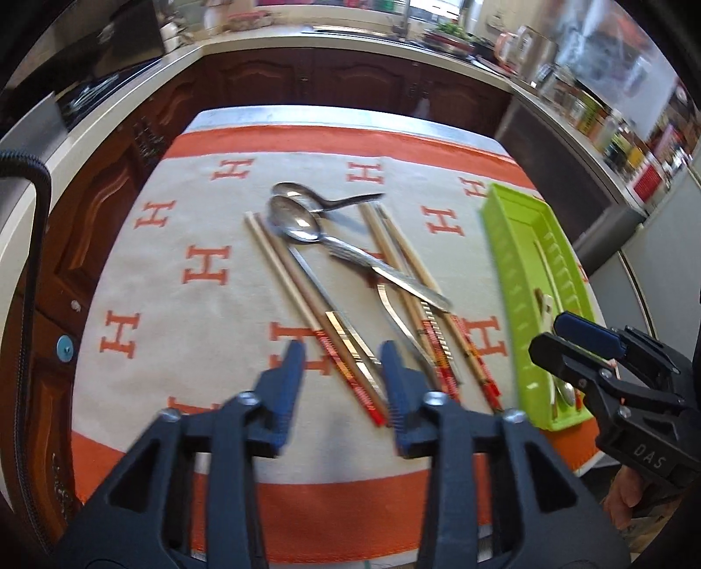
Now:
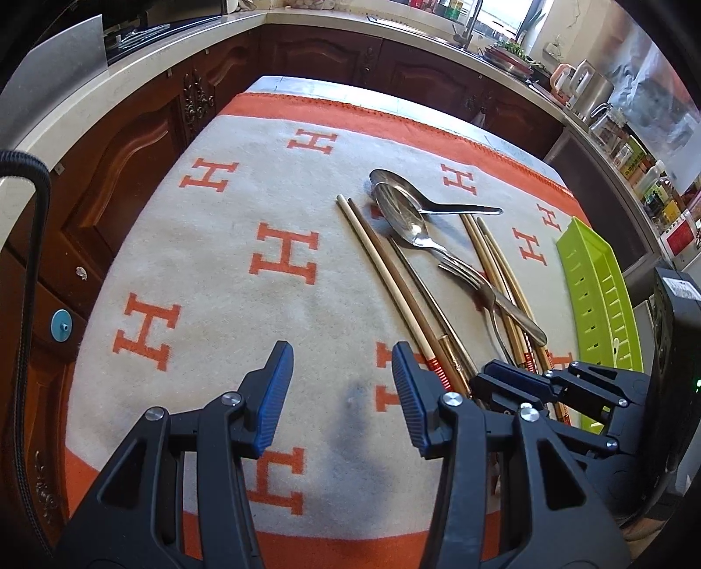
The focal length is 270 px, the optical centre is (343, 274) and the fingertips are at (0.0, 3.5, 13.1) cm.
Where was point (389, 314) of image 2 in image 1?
[281, 300]
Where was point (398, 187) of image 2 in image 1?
[291, 195]
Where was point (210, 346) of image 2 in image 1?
[159, 337]
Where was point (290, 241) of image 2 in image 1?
[209, 256]
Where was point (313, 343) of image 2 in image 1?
[224, 327]
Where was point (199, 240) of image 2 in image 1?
[148, 266]
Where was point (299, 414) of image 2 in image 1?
[216, 378]
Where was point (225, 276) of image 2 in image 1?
[167, 288]
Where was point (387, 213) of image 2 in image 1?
[280, 219]
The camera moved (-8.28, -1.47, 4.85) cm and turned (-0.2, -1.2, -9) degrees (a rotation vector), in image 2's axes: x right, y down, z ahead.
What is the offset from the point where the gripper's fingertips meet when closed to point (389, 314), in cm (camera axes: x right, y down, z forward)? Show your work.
In image 1: (281, 300)
Lens distortion: small
Without the rotation = (281, 300) rotated by (0.2, 1.2, 9) degrees = (284, 289)
Parallax in x = 284 − 389 = -105 px
Pixels from centre = 284 − 343 = -59 px
Depth = (focal length × move right − pixels from centre × move ahead) / parallax = (270 × (-8.28) − (-59) × 4.85) / (-105) = (-2235.6 − (-286.15)) / (-105) = -1949.45 / (-105) = 18.6 cm
Right of the camera = (x − centre x) × depth / focal length = (389 − 343) × 18.6 / 270 = 3.2 cm
Down from the camera = (y − centre y) × depth / focal length = (314 − 274) × 18.6 / 270 = 2.8 cm
From the fingertips = (right, down, depth) − fingertips = (3.2, 2.8, 18.6) − (0.0, 3.5, 13.1) = (3.2, -0.7, 5.5) cm
Is that point where the fingertips would close? no
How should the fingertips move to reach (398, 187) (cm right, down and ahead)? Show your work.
In image 1: (291, 195)
Lens distortion: small
Without the rotation = (291, 195) rotated by (0.2, 1.2, 9) degrees = (310, 188)
Parallax in x = 310 − 398 = -88 px
Pixels from centre = 310 − 343 = -33 px
Depth = (focal length × move right − pixels from centre × move ahead) / parallax = (270 × (-8.28) − (-33) × 4.85) / (-88) = (-2235.6 − (-160.05)) / (-88) = -2075.55 / (-88) = 23.6 cm
Right of the camera ≈ 5.0 cm
Down from the camera ≈ -8.0 cm
From the fingertips = (right, down, depth) − fingertips = (5.0, -8.0, 23.6) − (0.0, 3.5, 13.1) = (5.0, -11.5, 10.5) cm
Is that point where the fingertips would close? no
